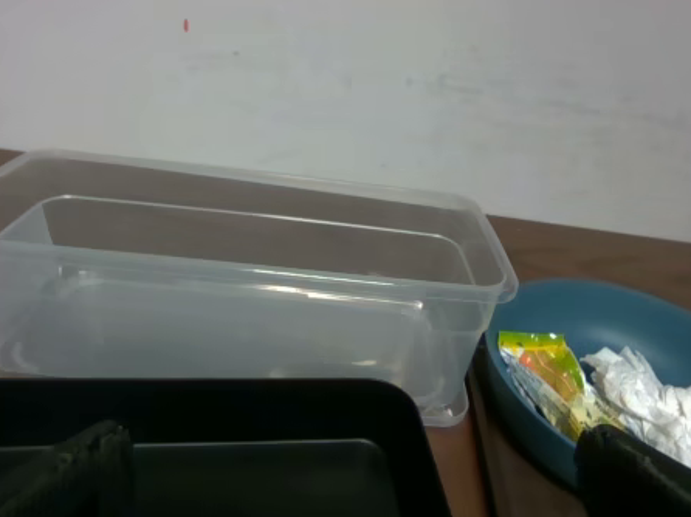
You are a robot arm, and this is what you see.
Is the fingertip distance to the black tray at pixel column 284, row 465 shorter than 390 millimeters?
Yes.
